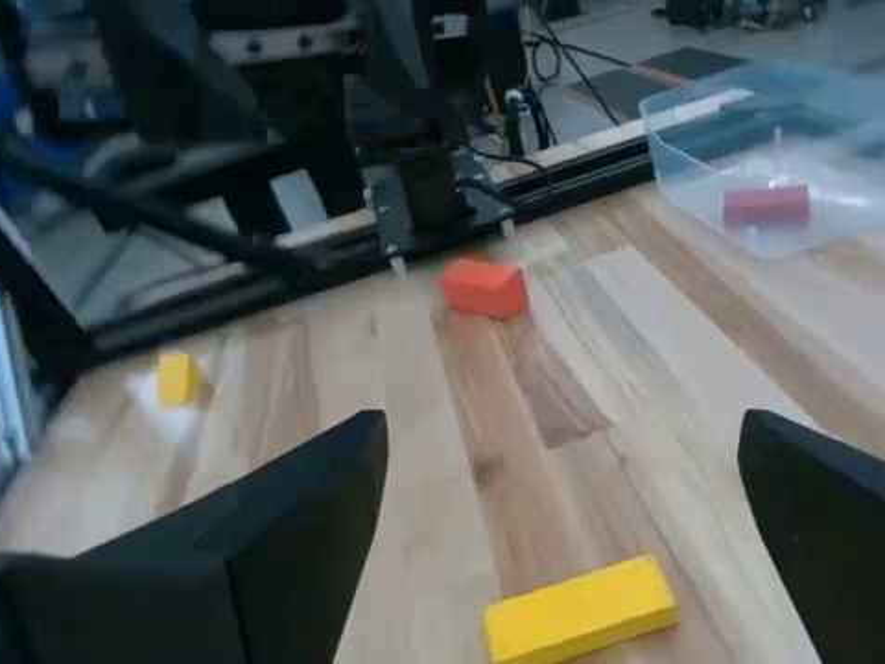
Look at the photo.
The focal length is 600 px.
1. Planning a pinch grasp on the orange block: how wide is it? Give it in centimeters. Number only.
4.1
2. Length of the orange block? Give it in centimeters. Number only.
6.9
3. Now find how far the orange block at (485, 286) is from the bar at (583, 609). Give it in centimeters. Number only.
25.3
